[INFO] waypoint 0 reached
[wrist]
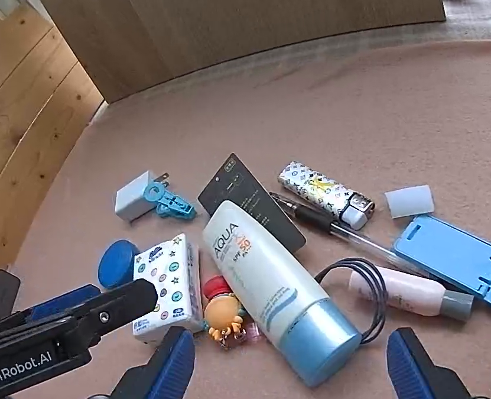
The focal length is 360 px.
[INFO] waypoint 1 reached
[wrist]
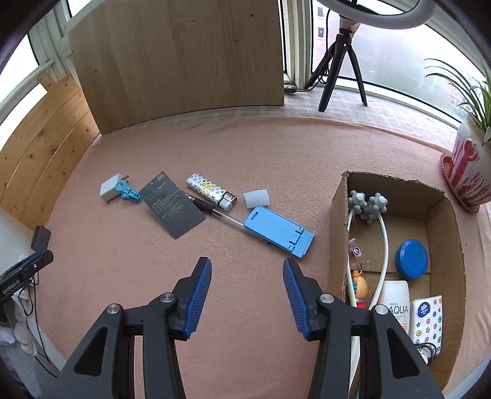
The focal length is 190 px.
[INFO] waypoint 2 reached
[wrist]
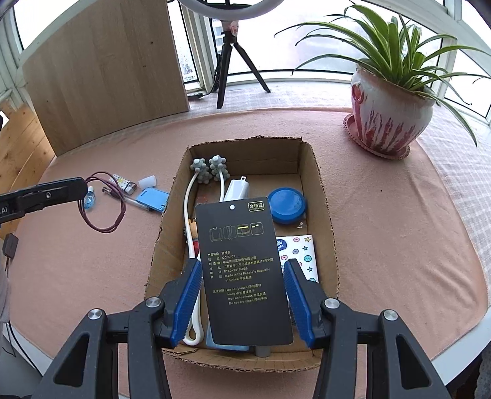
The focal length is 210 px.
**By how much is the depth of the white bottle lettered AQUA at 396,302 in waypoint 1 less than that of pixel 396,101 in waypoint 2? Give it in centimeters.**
8.7 cm

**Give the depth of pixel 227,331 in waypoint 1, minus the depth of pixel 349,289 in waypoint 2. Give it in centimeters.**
-3.1 cm

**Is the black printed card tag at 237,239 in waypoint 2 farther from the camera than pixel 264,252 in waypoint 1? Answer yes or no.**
no

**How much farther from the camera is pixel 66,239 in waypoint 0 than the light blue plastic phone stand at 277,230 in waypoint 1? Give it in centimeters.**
22.4 cm

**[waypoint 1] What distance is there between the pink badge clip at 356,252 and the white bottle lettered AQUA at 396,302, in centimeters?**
7.3 cm

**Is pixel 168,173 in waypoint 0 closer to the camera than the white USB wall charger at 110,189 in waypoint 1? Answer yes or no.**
no

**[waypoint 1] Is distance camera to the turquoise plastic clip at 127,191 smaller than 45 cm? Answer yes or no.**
yes

